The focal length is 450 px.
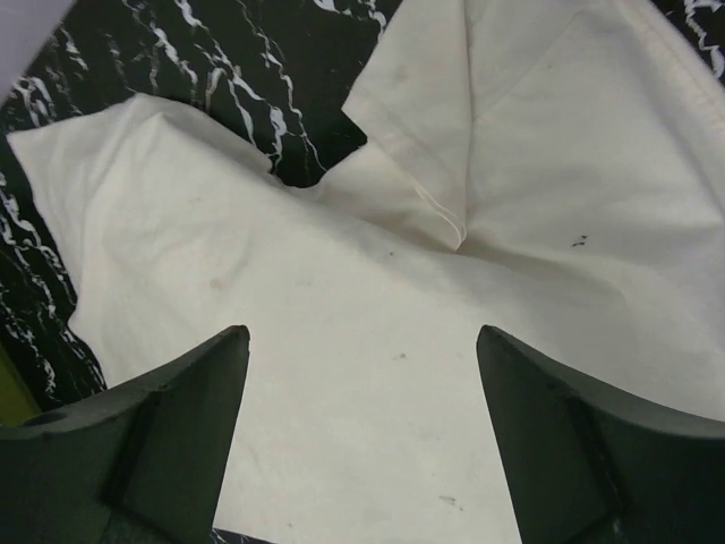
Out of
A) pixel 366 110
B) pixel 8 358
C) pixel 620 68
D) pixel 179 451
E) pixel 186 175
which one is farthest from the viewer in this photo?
pixel 8 358

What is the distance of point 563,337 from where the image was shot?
298 mm

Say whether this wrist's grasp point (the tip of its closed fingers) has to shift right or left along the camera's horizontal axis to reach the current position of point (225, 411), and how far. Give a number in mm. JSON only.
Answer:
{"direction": "left", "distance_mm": 39}

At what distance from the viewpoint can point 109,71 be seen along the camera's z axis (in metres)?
0.383

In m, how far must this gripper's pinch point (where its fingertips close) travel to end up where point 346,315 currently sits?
0.206

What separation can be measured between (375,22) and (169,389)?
271mm

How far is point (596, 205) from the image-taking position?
0.265m

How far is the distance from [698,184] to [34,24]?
1.692 ft

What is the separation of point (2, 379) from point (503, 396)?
0.690 m

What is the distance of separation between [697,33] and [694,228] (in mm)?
101

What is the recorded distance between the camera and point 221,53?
33.4 cm

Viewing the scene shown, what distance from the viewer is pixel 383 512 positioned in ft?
1.381

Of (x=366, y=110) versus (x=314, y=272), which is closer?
(x=366, y=110)

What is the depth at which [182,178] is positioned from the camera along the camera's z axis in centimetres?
37.2

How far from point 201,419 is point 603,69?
263 millimetres

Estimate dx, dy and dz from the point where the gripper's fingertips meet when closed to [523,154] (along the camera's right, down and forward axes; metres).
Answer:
(0.098, -0.095, 0.123)

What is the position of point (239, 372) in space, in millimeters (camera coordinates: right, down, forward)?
(-40, 30, 140)

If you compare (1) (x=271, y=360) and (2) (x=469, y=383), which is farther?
(1) (x=271, y=360)

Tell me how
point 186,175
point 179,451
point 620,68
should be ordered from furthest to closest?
point 186,175, point 620,68, point 179,451

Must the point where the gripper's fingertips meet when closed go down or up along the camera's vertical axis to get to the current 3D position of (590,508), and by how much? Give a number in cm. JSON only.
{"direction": "down", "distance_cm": 2.1}

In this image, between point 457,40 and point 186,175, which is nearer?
point 457,40

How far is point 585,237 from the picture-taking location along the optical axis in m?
0.273

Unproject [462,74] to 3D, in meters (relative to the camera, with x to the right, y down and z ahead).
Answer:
(0.059, -0.125, 0.271)

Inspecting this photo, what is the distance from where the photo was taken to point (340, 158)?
324mm

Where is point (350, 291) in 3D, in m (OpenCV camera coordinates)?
(-0.012, 0.011, 0.332)

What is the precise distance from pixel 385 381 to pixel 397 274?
11.2cm

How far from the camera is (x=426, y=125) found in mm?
290
